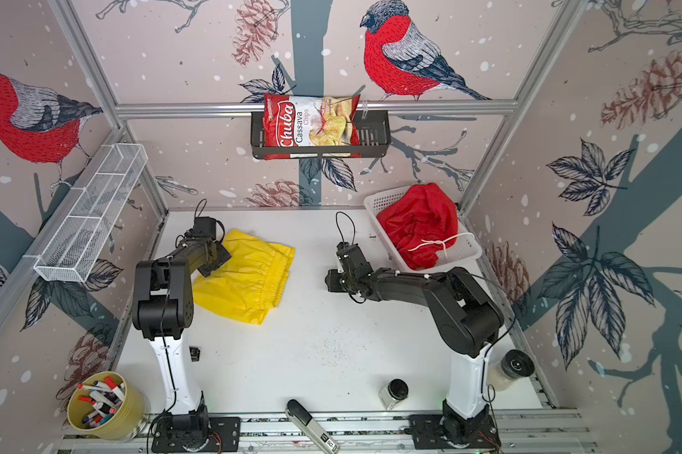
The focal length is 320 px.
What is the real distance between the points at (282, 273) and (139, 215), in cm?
58.4
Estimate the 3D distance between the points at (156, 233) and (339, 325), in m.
0.790
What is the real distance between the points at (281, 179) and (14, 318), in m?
0.851
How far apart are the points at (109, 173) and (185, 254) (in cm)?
44.7
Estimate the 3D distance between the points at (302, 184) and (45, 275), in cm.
83.2
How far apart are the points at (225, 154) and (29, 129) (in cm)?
54.6
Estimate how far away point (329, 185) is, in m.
1.229
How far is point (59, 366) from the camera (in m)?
0.764
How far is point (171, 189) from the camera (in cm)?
123.4
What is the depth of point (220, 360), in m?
0.866
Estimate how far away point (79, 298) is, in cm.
82.0
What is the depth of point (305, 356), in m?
0.870
